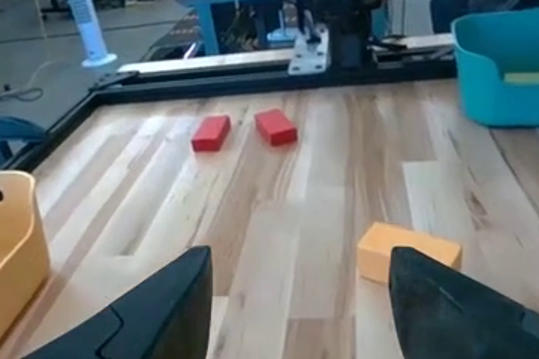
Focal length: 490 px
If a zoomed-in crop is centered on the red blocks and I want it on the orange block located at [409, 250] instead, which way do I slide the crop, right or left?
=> right
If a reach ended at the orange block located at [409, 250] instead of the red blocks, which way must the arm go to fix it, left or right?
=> left
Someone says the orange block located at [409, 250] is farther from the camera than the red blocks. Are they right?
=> no
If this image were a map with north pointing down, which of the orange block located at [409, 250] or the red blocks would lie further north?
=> the orange block
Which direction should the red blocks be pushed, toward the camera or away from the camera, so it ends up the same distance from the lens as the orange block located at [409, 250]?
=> toward the camera
